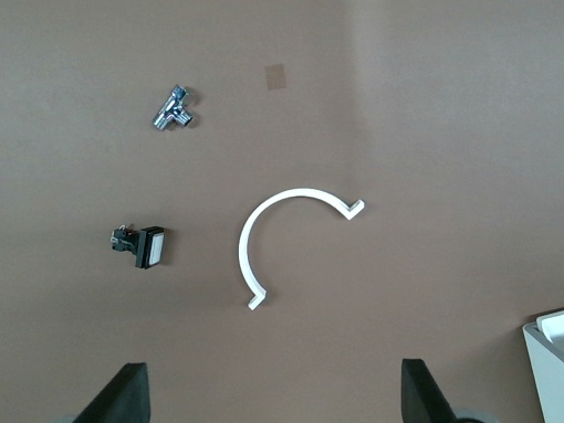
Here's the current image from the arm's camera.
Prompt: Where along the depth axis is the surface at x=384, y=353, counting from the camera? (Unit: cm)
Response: 57.5

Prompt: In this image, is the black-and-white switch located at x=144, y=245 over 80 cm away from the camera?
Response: no

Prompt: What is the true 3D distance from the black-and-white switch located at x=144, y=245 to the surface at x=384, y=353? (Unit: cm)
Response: 34.6

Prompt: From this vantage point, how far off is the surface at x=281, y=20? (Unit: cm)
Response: 52.2

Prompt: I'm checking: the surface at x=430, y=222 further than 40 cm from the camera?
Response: yes

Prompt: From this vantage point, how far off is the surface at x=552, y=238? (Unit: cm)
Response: 53.6

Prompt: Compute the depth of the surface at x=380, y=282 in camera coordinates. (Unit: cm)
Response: 56.1

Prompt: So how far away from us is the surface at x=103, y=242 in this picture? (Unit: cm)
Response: 58.0

